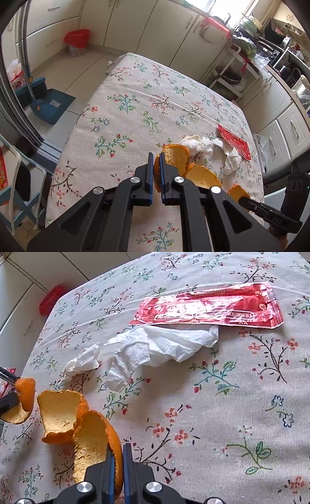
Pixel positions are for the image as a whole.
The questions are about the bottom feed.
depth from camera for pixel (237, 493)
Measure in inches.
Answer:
That's 3.8 inches.
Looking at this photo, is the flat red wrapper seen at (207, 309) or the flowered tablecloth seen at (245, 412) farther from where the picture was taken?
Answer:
The flat red wrapper, it's more distant.
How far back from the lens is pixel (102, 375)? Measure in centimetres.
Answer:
Depth: 20.5 centimetres.
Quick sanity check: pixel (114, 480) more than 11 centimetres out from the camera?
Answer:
no
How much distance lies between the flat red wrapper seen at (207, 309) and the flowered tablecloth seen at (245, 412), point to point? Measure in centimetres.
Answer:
Best guess: 10.5 centimetres.
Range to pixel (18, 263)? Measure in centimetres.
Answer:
Close to 100.8 centimetres.
